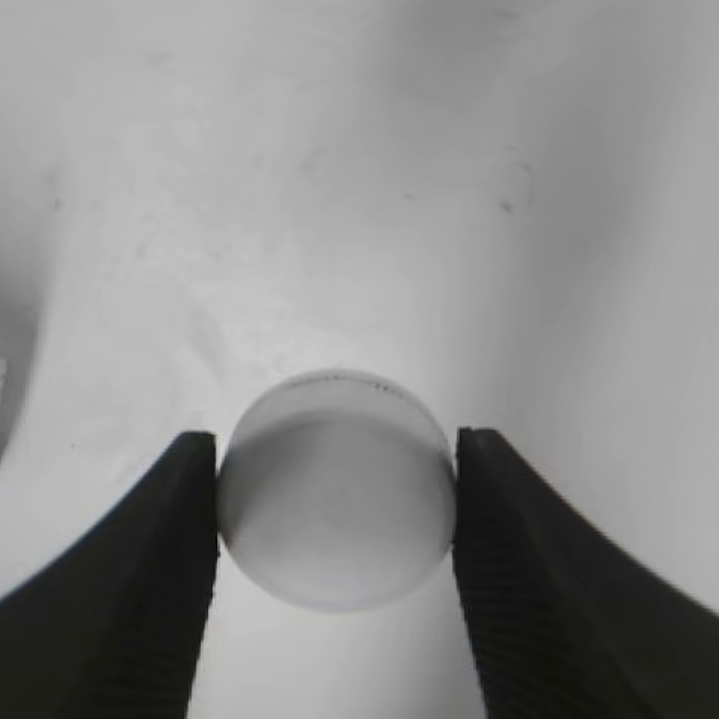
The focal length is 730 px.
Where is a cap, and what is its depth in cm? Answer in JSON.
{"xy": [334, 487], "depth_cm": 11.6}
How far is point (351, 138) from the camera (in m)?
0.25
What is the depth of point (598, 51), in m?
0.24
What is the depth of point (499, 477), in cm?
9.8
